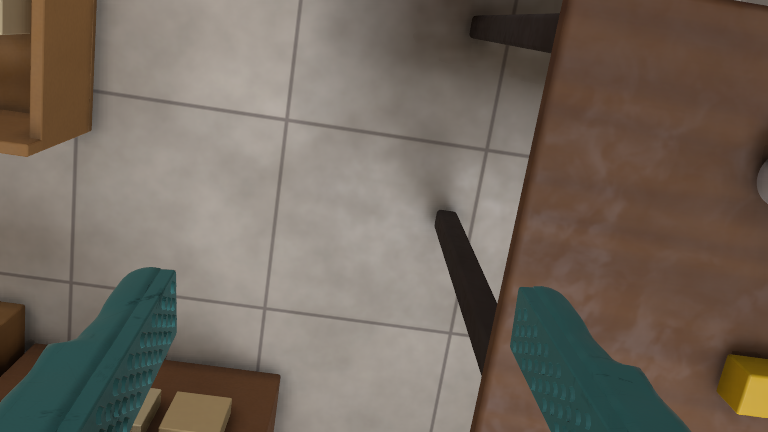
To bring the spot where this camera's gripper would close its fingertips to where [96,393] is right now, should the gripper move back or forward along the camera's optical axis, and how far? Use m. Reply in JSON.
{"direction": "back", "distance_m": 0.057}

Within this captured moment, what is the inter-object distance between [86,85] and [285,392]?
0.785 metres

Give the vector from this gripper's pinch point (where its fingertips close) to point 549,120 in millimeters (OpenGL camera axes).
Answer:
(162, 111, -472)

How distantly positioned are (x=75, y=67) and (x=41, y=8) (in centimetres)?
16.9

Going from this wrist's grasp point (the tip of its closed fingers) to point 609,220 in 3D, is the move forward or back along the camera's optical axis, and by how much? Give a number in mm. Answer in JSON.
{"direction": "forward", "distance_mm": 500}

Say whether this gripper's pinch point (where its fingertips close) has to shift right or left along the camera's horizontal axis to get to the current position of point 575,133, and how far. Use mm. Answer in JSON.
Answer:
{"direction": "right", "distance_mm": 187}

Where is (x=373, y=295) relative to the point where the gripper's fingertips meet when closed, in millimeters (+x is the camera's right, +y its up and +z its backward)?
(-15, -153, -1355)

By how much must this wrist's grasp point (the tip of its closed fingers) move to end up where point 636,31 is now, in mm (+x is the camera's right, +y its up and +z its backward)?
(235, 188, -451)

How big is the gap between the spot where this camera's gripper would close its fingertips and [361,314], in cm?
138.1

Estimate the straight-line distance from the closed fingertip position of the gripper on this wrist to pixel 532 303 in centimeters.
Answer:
4.3

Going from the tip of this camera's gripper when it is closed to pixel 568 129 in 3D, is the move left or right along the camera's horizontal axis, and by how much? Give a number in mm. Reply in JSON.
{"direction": "right", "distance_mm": 180}

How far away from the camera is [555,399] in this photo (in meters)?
0.137

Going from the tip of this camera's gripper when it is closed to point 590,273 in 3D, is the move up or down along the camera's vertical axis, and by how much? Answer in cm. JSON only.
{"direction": "down", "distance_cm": 3.4}

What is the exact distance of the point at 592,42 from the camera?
0.620 m

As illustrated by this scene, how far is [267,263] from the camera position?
1496 mm

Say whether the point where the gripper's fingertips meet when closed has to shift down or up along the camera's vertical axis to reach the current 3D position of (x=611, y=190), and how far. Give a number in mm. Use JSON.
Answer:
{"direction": "up", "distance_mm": 47}

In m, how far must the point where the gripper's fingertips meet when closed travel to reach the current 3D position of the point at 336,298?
1.368

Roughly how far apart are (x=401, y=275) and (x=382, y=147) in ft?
0.940

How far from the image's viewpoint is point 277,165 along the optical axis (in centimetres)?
143.7

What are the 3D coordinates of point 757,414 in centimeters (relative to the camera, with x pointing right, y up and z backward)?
(36.7, -19.5, -67.7)
